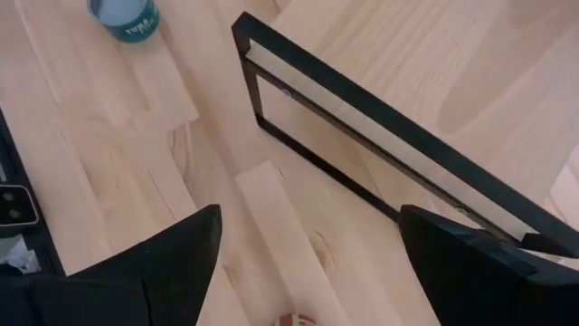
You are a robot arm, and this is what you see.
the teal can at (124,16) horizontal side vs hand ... left
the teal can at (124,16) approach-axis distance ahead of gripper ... 25.4cm
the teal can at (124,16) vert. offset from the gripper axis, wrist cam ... up by 9.5cm
